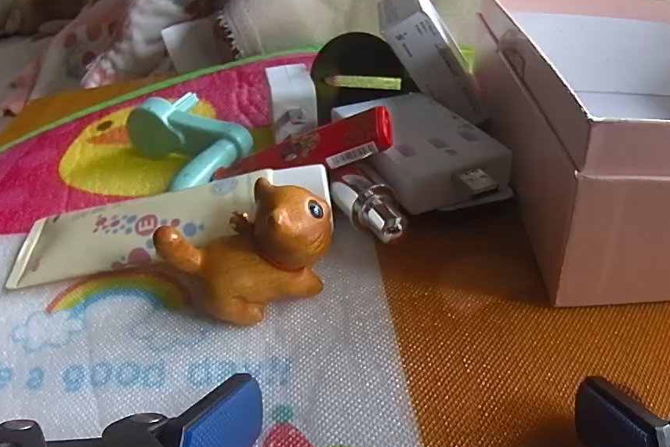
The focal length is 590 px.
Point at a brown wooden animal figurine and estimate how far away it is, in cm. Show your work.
Pixel: (248, 269)
Opposite edges: (200, 279), (331, 215)
Apparent size = √((331 - 200)² + (279 - 215)²) = 146 px
True size ≈ 4.6 cm
Distance from the camera = focal length · true size / apparent size = 590 · 4.6 / 146 = 18.6 cm
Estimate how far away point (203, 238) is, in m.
0.189
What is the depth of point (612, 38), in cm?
32.6
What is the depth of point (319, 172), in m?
0.209
